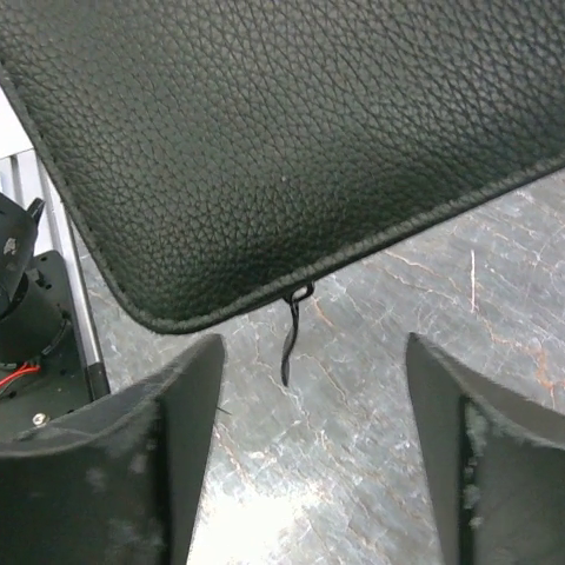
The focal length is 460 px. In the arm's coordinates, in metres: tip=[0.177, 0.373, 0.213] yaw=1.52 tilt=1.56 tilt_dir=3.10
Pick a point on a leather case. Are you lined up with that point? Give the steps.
Leather case: pixel (238, 147)
Spot straight below the gripper: (315, 347)
Gap right in the picture ≈ -0.011 m
Gap up in the picture ≈ 0.005 m
Picture right, in the arm's axes = (cos(yaw), sin(yaw)) = (cos(1.52), sin(1.52)) = (0.051, 0.999)
Picture up, in the arm's axes = (-sin(yaw), cos(yaw)) = (-0.999, 0.051)
Move = gap right * picture right + gap up * picture up = -0.011 * (0.051, 0.999) + 0.005 * (-0.999, 0.051) = (-0.006, -0.011) m
Goal = tip + move = (0.177, 0.373) + (-0.006, -0.011) = (0.171, 0.362) m
Length of the move = sqrt((-0.006)^2 + (-0.011)^2) = 0.013 m
Lined up (within 0.02 m)? 0.013 < 0.02, so yes
